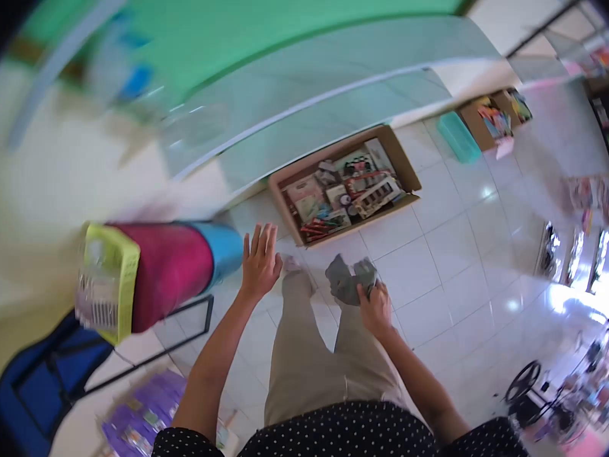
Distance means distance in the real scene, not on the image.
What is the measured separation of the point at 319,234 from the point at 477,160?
989mm

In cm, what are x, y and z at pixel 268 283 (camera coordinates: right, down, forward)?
(-7.2, 11.0, 45.9)

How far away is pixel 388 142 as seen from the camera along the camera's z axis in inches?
37.52

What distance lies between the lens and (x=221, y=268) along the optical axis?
0.88 meters

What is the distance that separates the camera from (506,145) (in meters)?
0.87

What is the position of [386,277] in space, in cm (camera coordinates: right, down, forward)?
(42.6, 25.4, 114.4)

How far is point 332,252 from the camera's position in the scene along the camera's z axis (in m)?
1.20

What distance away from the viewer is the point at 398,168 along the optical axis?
994 millimetres

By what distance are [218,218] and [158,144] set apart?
0.87 m

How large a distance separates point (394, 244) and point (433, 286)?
1.074 ft

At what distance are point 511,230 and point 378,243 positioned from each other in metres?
0.94

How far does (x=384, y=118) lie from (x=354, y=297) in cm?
40.7

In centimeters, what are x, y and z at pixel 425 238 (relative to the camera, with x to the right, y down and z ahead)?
(62.3, 4.8, 109.1)

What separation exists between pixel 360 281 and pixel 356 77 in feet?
1.22

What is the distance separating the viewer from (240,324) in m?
0.39

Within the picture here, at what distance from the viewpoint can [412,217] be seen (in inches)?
43.49

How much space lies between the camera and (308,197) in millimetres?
1105

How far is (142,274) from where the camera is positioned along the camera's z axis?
44.9cm
